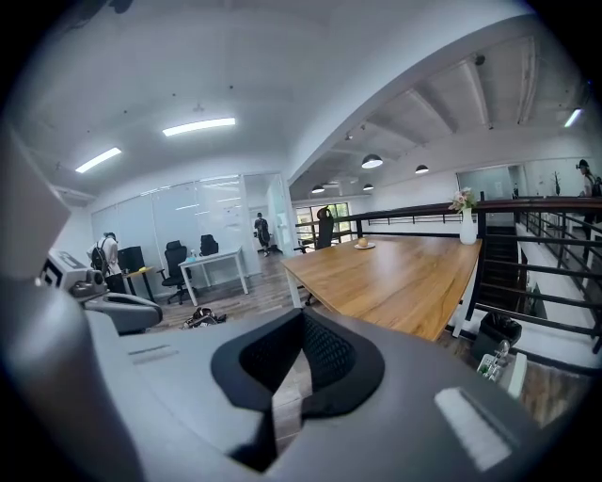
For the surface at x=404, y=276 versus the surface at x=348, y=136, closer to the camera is the surface at x=404, y=276.
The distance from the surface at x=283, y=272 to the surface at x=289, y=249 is 1.0 m.
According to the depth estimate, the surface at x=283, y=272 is 3.1 m from the camera.
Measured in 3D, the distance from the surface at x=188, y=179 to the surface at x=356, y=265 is 3.7 m.
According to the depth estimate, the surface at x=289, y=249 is 4.0 m from the camera.
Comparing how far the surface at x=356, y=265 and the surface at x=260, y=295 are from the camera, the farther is the surface at x=260, y=295.
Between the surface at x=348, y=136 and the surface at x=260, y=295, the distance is 4.0 m.
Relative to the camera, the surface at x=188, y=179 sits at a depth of 2.6 m.
